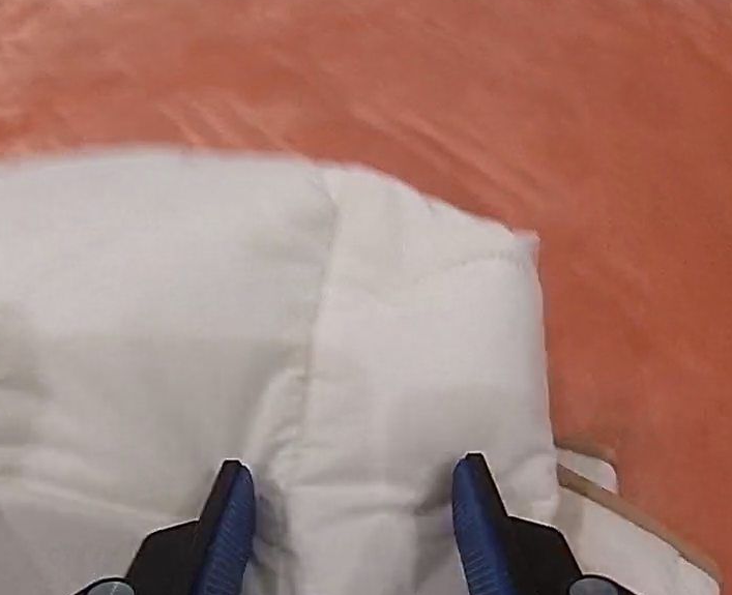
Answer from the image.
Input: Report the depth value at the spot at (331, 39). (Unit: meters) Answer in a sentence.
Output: The camera sees the spot at (331, 39) at a depth of 0.42 meters.
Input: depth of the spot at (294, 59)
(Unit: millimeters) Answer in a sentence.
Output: The spot at (294, 59) appears at a camera distance of 407 millimeters.
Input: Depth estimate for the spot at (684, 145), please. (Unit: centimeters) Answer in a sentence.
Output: The distance from the camera to the spot at (684, 145) is 34 centimeters.
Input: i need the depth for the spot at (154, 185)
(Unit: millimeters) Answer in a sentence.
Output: Relative to the camera, the spot at (154, 185) sits at a depth of 159 millimeters.
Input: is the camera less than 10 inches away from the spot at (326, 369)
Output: yep
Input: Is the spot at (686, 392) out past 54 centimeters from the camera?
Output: nope
